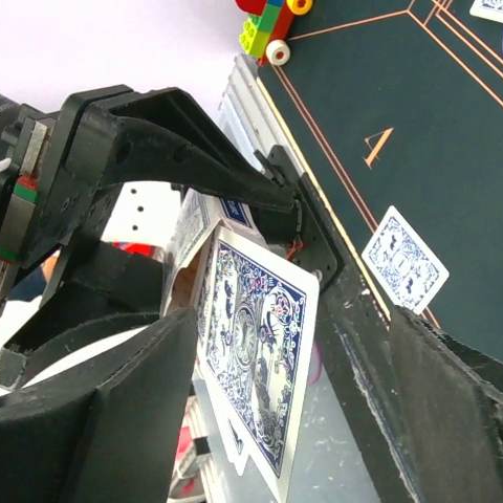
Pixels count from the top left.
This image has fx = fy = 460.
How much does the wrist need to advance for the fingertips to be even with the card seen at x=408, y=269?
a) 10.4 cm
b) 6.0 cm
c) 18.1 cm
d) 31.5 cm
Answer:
c) 18.1 cm
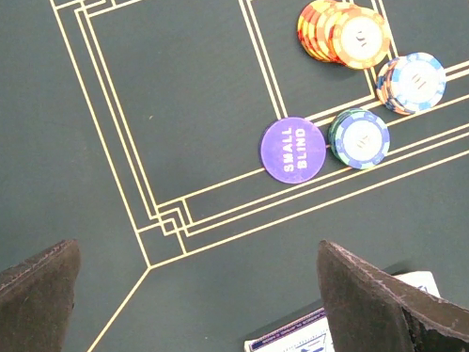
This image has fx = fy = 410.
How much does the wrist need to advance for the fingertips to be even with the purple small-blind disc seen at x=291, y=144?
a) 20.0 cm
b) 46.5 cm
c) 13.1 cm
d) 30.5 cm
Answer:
c) 13.1 cm
